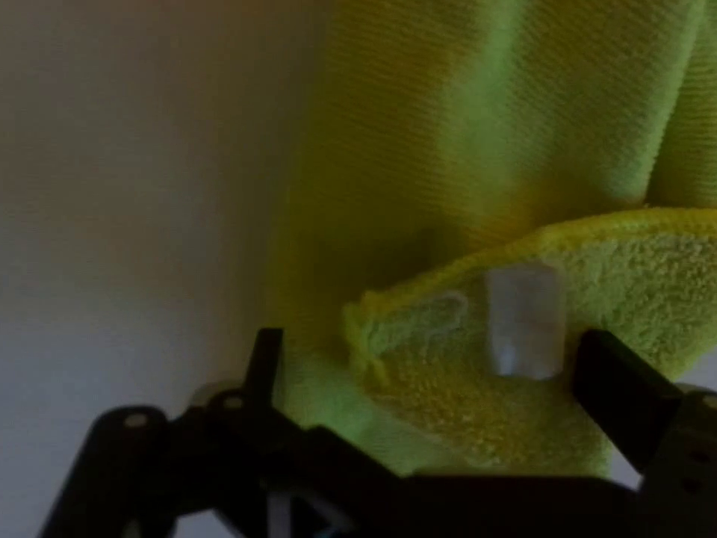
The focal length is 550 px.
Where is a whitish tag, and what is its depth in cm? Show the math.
Pixel: (524, 321)
Opposite edges: (487, 322), (565, 320)
Apparent size = √((565 − 487)² + (322 − 320)²) = 78 px
Actual size ≈ 2.0 cm
Depth = focal length × actual size / apparent size = 550 × 2.0 / 78 = 14.1 cm
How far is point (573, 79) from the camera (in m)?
0.136
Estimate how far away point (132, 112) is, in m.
0.146
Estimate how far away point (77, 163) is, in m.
0.152
